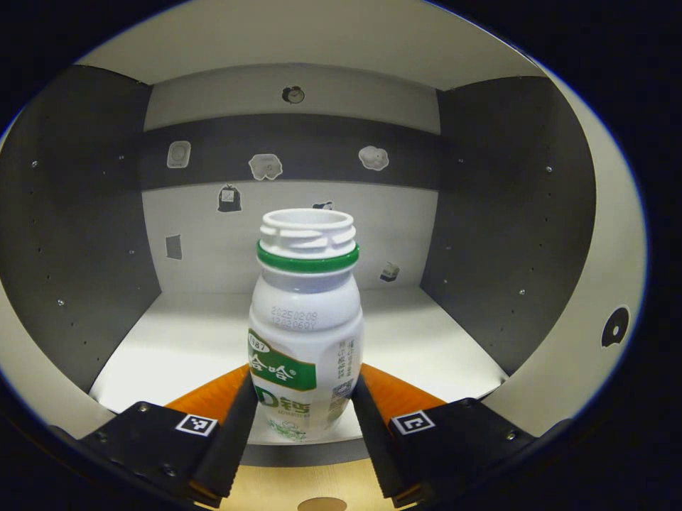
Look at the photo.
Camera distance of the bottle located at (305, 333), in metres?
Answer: 0.073m
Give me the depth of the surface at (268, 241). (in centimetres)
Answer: 7.2cm
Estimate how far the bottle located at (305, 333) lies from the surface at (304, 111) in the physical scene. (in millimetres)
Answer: 332mm
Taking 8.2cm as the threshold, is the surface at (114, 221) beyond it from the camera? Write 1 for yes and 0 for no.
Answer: 1
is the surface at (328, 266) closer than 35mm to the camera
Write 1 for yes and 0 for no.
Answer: 0
